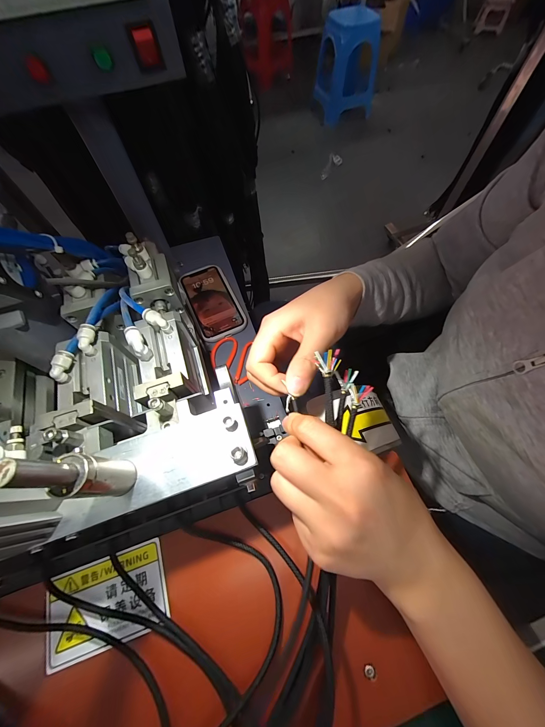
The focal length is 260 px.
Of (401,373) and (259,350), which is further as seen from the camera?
(401,373)

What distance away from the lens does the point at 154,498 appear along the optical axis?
0.493 ft

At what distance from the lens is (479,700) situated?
0.129 meters

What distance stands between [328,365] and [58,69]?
355 mm

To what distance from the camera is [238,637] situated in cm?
18.2

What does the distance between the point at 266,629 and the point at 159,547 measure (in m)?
0.097

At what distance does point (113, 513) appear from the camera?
0.147 meters

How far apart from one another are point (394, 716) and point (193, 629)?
0.141 meters

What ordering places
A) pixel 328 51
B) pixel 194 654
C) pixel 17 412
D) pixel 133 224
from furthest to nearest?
pixel 328 51 > pixel 133 224 > pixel 17 412 > pixel 194 654

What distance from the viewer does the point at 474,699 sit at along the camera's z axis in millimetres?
131

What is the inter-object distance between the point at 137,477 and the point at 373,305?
24.8cm

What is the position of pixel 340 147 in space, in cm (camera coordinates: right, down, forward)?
(45.2, -144.5, 175.6)

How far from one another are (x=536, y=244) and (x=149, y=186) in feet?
1.767

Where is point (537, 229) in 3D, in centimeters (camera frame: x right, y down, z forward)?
(17.6, -8.9, 17.5)

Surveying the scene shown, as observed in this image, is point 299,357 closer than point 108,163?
Yes

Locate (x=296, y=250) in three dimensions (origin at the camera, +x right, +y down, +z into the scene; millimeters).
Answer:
(131, -612, 1426)

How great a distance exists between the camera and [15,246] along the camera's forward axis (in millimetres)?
179

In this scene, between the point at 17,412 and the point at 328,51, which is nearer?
the point at 17,412

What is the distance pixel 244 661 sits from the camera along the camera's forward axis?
6.94 inches

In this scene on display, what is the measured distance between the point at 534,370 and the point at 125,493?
0.251 meters

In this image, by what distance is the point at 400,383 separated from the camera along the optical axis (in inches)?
11.46

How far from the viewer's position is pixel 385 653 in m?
0.181

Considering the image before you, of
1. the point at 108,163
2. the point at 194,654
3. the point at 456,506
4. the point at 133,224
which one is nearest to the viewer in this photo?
the point at 194,654
